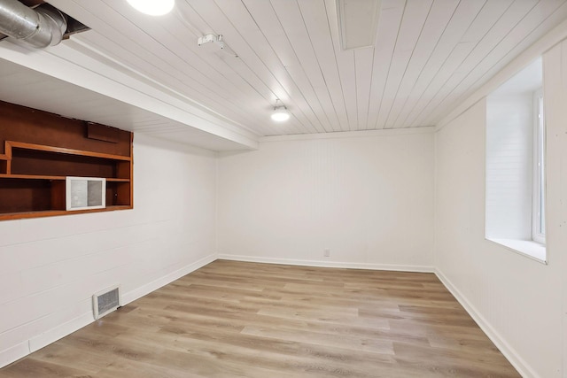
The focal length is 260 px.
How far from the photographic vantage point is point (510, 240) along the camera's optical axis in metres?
2.36

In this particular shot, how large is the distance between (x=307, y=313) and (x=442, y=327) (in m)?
1.35

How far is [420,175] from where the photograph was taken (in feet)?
14.0

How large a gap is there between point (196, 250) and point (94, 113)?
2.78 metres

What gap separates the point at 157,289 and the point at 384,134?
14.1ft

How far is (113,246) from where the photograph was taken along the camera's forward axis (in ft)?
9.94

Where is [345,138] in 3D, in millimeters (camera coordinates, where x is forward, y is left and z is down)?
(4531, -1100, -890)

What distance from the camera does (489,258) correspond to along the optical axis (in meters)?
2.43

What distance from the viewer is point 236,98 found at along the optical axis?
2.78 m

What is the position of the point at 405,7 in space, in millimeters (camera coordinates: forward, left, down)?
(1369, -649, -967)

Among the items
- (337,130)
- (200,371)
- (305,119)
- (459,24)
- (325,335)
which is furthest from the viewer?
(337,130)

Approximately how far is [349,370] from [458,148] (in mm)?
2783

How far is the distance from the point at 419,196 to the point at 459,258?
1329mm

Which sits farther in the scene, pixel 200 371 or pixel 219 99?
pixel 219 99

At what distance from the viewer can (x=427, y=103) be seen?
3.02 meters

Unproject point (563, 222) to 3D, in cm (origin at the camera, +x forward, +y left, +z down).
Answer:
(154, -168, 20)

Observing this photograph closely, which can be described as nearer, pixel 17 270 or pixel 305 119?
pixel 17 270

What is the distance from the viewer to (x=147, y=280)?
3.50 metres

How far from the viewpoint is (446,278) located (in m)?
3.65

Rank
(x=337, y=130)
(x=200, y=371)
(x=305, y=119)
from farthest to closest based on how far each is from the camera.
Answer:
1. (x=337, y=130)
2. (x=305, y=119)
3. (x=200, y=371)

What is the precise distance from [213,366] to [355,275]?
269 centimetres

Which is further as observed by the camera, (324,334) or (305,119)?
(305,119)

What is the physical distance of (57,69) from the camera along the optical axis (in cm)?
165
